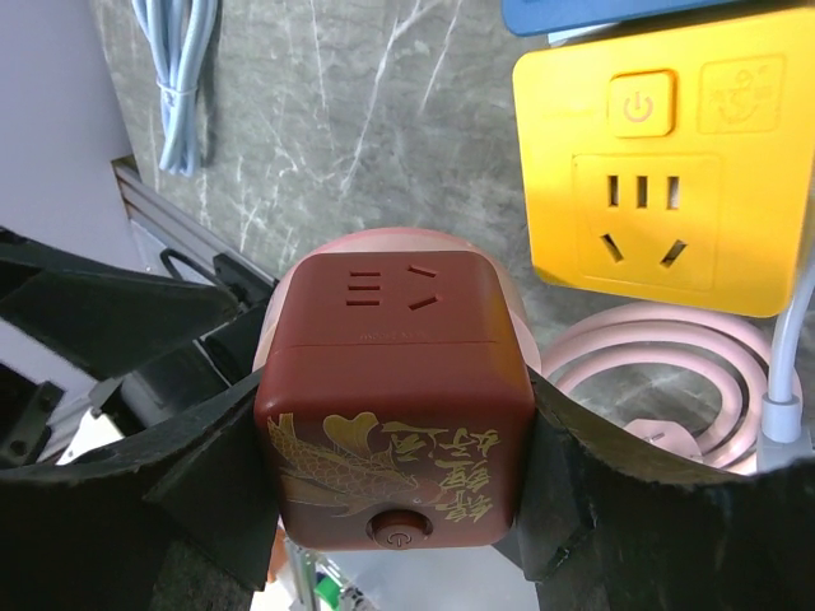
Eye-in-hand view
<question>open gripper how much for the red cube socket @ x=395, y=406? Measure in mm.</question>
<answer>53 mm</answer>
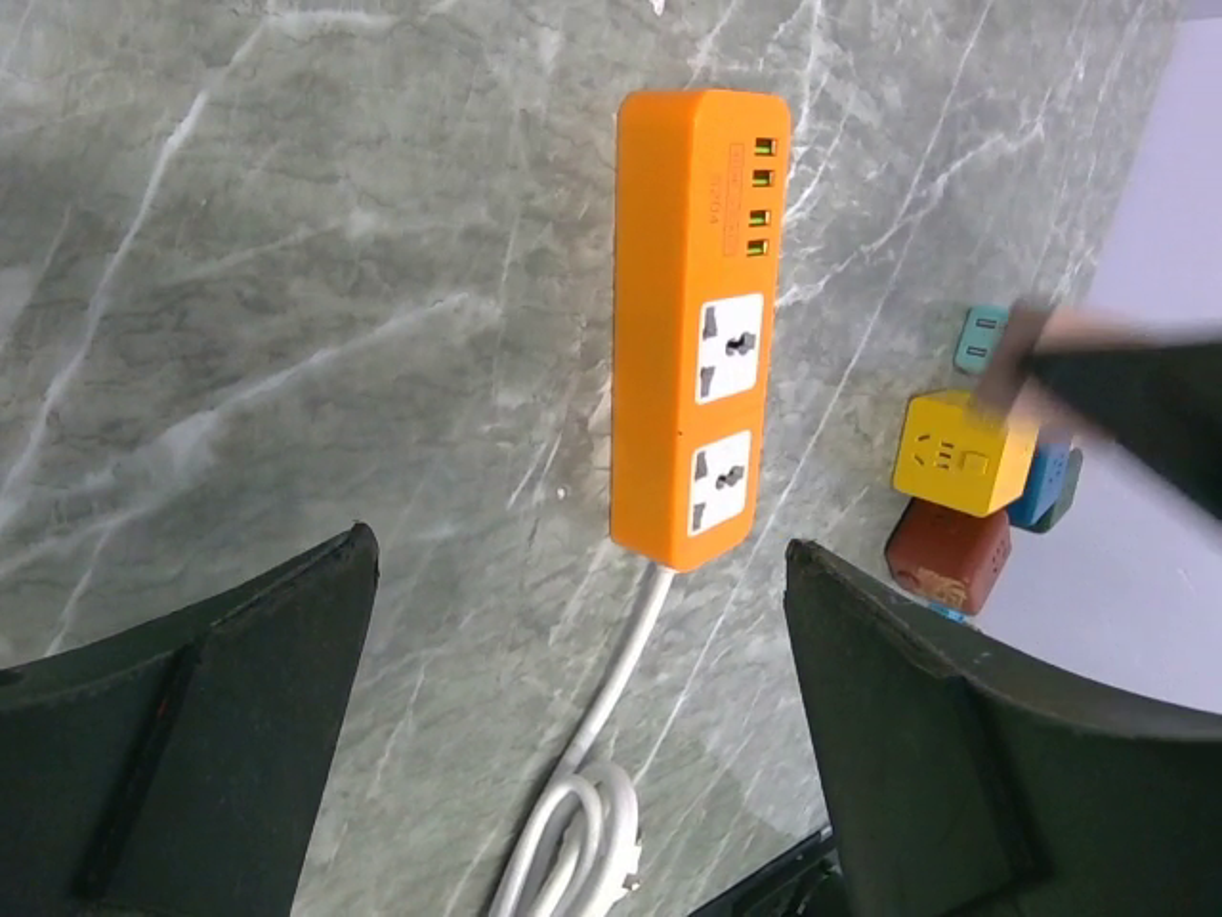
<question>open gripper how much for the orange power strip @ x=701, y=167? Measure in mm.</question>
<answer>56 mm</answer>
